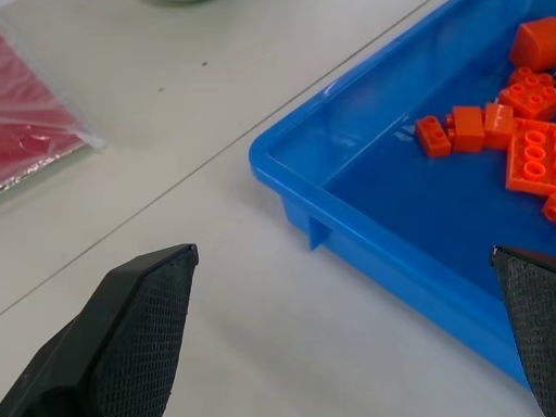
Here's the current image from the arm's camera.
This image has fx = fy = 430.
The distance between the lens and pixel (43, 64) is 0.422 m.
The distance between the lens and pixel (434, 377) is 0.193 m.
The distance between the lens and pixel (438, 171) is 0.267 m.
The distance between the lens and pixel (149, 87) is 0.376 m.
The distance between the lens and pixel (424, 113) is 0.300 m.
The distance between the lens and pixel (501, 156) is 0.268 m.
